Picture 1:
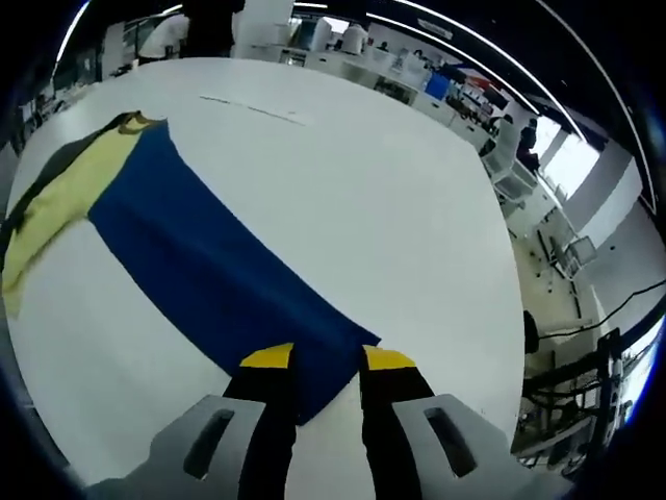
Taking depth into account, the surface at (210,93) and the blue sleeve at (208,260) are 18in apart.
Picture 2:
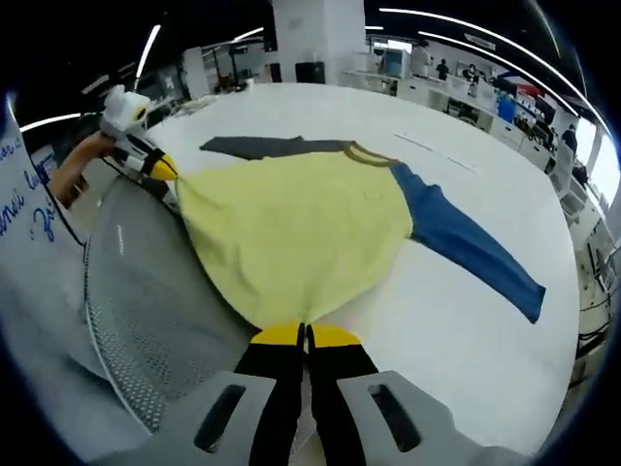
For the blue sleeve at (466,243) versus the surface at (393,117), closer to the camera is the blue sleeve at (466,243).
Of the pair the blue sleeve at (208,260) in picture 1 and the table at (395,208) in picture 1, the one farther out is the table.
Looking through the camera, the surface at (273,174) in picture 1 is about 9in away.
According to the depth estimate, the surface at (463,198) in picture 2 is 13in from the camera.
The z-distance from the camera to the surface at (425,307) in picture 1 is 7in.
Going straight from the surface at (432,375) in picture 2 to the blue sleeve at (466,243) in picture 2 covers 8in.
